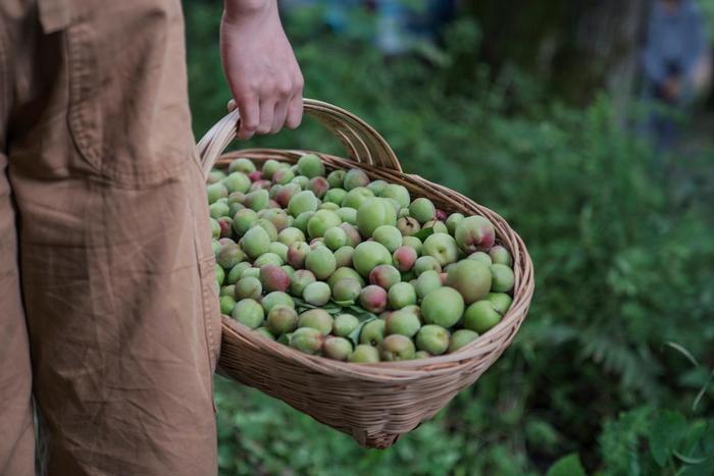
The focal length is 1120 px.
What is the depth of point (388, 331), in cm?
113.1
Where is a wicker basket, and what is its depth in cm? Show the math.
Location: (378, 383)
Endpoints: (317, 102), (394, 441)
Apparent size = √((394 − 317)² + (441 − 102)²) = 348 px
Actual size ≈ 34.5 cm
Depth = focal length × actual size / apparent size = 1120 × 34.5 / 348 = 111.0 cm
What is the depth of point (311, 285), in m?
1.182
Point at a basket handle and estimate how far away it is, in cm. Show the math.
Location: (329, 119)
Endpoints: (203, 136), (383, 138)
Apparent size = √((383 − 203)² + (138 − 136)²) = 180 px
Actual size ≈ 21.5 cm
Depth = focal length × actual size / apparent size = 1120 × 21.5 / 180 = 133.8 cm
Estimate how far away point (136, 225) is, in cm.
103.5
